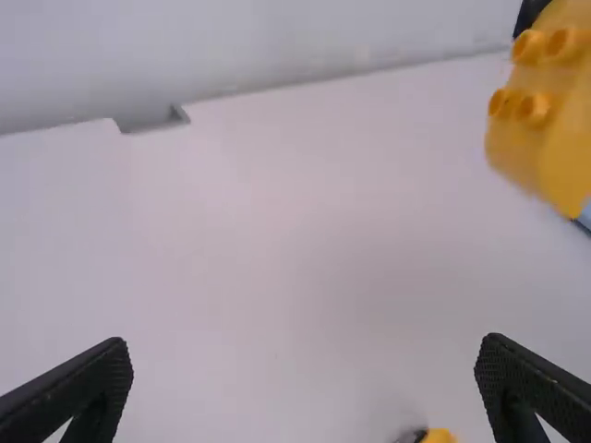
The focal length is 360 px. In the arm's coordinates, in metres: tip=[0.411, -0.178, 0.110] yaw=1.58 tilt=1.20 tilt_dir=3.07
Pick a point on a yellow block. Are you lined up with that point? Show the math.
Yellow block: at (544, 110)
Spot straight below the gripper: below the image
Gap right in the image ≈ 0.054 m
Gap up in the image ≈ 0.050 m
Image right, in the arm's axes = (cos(yaw), sin(yaw)) = (cos(1.58), sin(1.58)) = (-0.009, 1.000)
Image up, in the arm's axes = (-sin(yaw), cos(yaw)) = (-1.000, -0.009)
Move = gap right × image right + gap up × image up = 0.054 × (-0.009, 1.000) + 0.050 × (-1.000, -0.009) = (-0.050, 0.054) m
Goal = tip + move = (0.411, -0.178) + (-0.050, 0.054) = (0.361, -0.124) m
Distance to move = √((-0.050)² + 0.054²) = 0.074 m
Lined up (within 0.02 m)? 0.074 ≥ 0.02, so no
